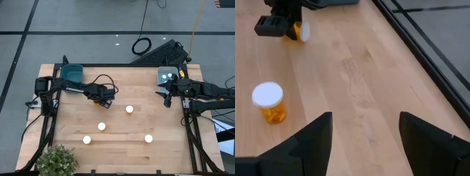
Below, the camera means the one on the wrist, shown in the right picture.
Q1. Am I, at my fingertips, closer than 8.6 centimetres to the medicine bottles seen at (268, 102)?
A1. no

